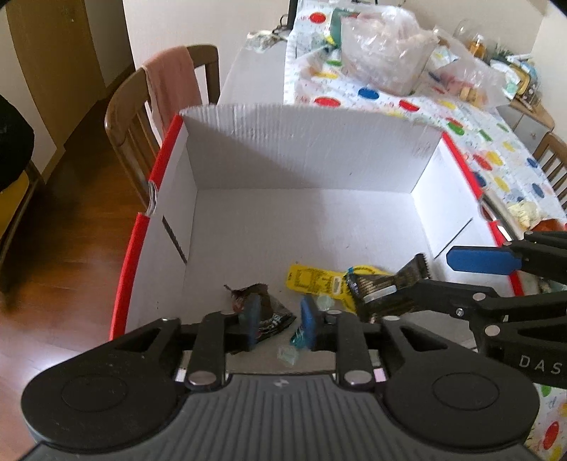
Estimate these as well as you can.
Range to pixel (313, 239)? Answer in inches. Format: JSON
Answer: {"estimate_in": 10.7}
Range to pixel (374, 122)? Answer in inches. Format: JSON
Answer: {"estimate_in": 9.1}
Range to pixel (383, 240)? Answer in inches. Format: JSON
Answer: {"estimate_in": 10.8}
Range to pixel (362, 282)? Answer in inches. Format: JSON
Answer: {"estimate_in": 8.6}
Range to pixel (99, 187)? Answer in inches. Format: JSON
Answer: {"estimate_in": 49.2}
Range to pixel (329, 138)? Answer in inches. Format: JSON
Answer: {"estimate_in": 9.8}
